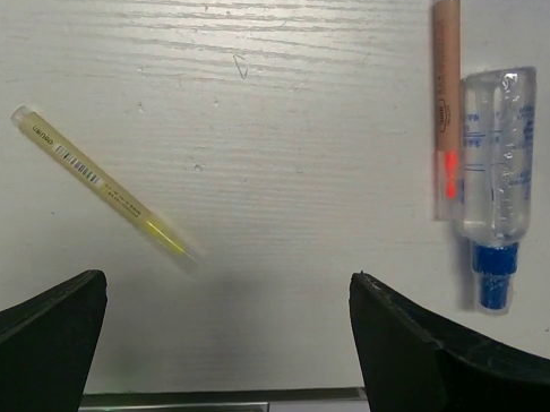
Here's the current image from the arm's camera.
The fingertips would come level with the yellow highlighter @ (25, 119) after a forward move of 93 mm.
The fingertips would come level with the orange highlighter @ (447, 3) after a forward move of 147 mm.
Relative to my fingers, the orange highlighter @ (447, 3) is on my right.
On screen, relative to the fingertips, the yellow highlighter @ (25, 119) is higher.
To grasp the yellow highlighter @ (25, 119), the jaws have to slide left.
